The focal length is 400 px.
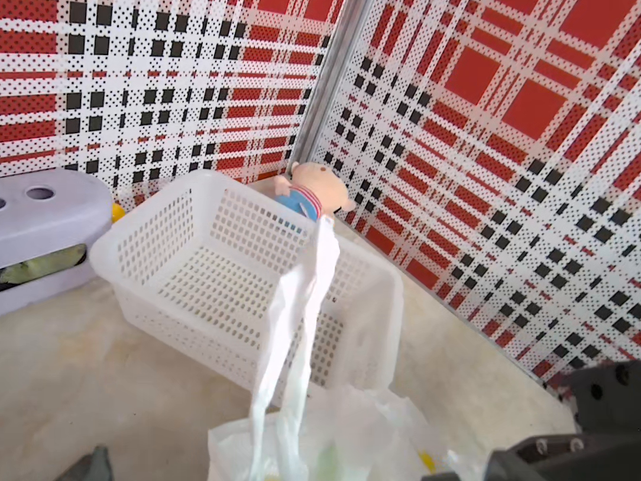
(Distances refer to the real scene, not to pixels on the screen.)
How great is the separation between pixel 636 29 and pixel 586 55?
0.06 metres

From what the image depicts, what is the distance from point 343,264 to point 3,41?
48.1cm

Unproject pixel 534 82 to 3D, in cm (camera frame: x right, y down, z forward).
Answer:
(34.2, -23.7, 67.3)

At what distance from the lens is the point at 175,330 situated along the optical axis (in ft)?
1.45

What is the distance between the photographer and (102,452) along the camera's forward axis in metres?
0.09

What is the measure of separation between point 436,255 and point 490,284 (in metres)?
0.11

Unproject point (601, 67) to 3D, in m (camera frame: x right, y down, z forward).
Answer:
(0.410, -0.237, 0.621)

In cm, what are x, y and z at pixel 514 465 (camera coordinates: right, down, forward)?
(4.2, 4.6, 8.9)

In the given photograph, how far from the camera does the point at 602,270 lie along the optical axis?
69.1 centimetres

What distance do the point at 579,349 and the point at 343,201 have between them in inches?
19.33

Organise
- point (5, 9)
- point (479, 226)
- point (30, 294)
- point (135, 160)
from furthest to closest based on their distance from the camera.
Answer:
point (479, 226)
point (135, 160)
point (30, 294)
point (5, 9)

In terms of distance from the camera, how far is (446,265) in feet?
2.75

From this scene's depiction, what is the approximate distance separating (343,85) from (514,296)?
1.710ft

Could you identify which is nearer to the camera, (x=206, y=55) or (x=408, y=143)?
(x=206, y=55)

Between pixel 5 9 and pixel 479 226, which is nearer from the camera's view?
pixel 5 9

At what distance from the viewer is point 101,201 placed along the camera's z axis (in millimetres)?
462

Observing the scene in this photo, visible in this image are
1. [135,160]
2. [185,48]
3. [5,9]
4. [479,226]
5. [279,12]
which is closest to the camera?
[5,9]

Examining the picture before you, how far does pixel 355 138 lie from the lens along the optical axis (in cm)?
87.5

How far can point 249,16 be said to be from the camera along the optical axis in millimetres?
622

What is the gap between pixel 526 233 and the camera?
2.430 ft

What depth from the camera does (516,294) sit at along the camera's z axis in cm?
77.7

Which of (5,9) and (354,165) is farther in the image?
(354,165)

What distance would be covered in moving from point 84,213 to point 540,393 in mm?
740
